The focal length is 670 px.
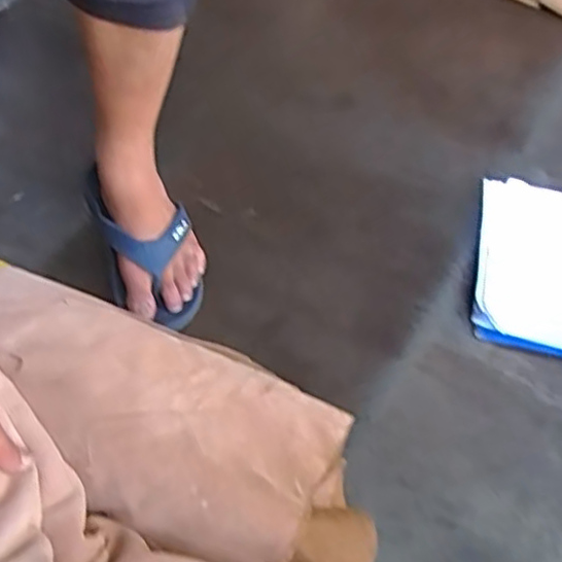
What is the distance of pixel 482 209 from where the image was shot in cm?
84.4

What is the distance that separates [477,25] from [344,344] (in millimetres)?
613

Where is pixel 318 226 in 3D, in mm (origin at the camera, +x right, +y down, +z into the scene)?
(43, -61, 843)

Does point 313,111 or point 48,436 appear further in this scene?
point 313,111

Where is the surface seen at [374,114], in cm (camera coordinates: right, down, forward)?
(12.3, -21.9, 97.1)

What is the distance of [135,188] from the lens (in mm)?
735

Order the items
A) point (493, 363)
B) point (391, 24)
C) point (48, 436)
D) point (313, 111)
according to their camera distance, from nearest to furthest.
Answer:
1. point (48, 436)
2. point (493, 363)
3. point (313, 111)
4. point (391, 24)

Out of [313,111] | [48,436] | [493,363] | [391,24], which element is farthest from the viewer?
[391,24]

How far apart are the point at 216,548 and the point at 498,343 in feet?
1.320

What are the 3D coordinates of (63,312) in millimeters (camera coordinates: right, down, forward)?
(-195, 30, 590)

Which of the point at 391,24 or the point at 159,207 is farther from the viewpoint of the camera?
the point at 391,24

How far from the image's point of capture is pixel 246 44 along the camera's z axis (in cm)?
104.1

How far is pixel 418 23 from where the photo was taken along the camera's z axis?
3.658ft

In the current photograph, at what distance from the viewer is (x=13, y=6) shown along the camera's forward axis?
3.441 feet

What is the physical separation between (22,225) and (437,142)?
549mm

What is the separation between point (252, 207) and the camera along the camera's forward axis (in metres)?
0.855

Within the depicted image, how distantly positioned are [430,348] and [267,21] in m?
0.604

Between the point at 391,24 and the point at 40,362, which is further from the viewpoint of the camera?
the point at 391,24

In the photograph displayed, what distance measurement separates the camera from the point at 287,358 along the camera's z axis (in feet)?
2.375

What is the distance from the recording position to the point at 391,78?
40.86 inches

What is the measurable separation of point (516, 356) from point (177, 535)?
431 millimetres

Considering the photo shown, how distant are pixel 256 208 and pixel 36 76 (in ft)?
1.301

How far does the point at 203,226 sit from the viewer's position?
821mm
